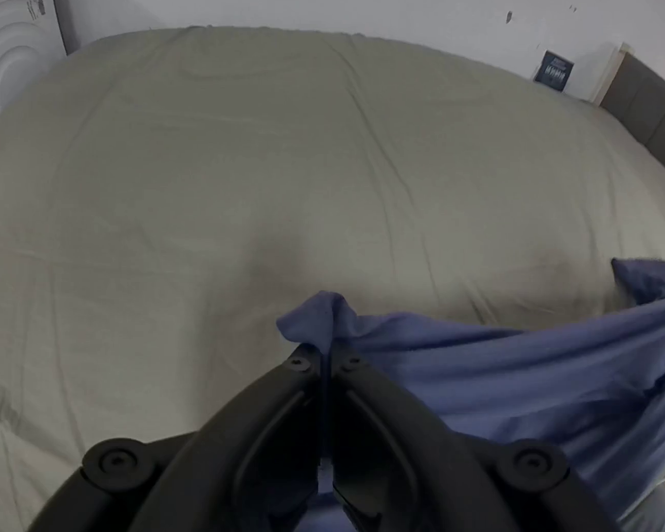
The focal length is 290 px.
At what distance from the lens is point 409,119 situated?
41.3cm

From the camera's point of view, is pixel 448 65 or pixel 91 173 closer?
pixel 91 173

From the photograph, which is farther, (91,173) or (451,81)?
(451,81)

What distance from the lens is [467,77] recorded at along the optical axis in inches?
23.66

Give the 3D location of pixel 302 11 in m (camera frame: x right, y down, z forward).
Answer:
(-0.090, -0.788, 0.669)

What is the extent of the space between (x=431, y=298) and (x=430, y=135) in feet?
0.882

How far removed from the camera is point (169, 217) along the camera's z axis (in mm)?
258

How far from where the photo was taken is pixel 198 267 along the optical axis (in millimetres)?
239

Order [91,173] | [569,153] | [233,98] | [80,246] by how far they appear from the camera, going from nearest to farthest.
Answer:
1. [80,246]
2. [91,173]
3. [233,98]
4. [569,153]

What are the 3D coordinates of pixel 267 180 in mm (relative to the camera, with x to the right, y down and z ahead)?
(-71, -91, 301)

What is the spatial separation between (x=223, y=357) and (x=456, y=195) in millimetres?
306

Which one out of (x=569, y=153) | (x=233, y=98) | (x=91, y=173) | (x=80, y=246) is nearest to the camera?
(x=80, y=246)

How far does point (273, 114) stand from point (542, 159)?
479 mm

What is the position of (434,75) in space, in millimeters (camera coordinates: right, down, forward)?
(248, -439, 560)

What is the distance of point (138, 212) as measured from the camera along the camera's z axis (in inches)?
10.05

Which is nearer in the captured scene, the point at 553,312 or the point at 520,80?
the point at 553,312

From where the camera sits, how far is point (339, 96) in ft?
1.388

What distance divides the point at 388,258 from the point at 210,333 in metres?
0.170

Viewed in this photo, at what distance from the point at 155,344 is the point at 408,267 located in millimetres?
229

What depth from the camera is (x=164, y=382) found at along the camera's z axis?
188 mm

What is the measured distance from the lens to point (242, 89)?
400 mm

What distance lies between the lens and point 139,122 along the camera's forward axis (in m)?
0.328

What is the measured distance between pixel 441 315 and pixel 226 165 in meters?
0.275
